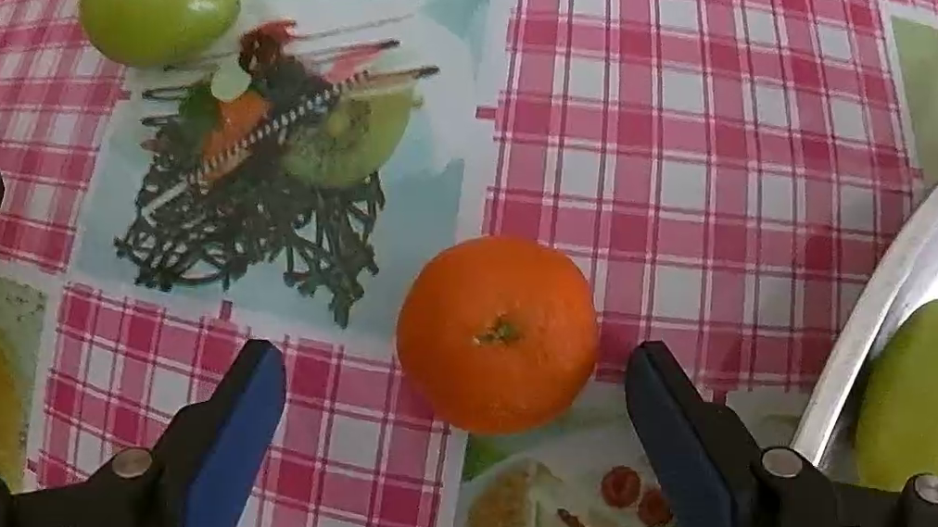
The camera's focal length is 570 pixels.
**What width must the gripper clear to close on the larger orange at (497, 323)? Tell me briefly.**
About 37 mm, judging by the image.

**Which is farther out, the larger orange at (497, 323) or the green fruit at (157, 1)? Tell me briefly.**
Farther: the green fruit

